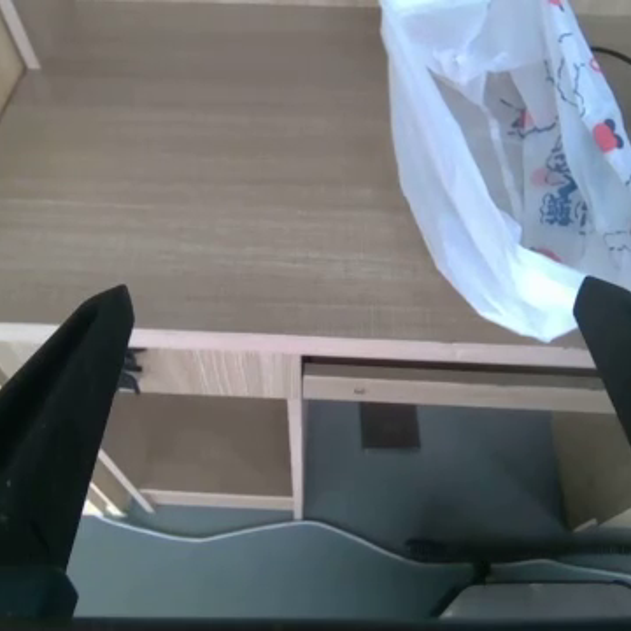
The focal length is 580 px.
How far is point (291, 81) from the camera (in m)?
0.61
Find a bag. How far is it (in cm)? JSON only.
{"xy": [521, 172], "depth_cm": 53.0}
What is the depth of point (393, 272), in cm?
47.3
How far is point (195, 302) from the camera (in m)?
0.46
